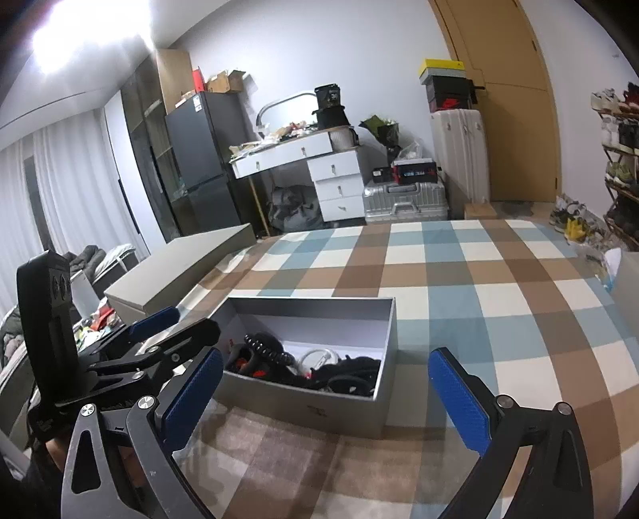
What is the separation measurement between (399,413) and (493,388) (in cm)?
8.4

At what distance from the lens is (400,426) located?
0.159 m

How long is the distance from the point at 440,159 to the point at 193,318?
62.48 inches

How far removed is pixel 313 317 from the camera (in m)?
0.236

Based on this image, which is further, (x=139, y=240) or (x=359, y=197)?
(x=139, y=240)

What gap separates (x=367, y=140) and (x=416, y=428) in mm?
1948

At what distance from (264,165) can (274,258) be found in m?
1.403

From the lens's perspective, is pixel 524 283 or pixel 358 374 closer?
pixel 358 374

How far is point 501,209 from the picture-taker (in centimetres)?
146.2

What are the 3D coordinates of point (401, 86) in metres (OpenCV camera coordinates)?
(0.556, -1.428, 1.366)

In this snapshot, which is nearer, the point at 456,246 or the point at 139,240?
the point at 456,246

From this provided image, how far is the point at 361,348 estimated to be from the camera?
236 mm

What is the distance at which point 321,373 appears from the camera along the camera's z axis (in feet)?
0.579

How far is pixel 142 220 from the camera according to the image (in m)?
2.304

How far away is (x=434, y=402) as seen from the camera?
0.168 meters

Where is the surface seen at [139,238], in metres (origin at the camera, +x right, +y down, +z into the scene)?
(-2.427, -0.501, 2.482)

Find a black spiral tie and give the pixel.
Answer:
(266, 347)

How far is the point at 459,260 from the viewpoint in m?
0.333
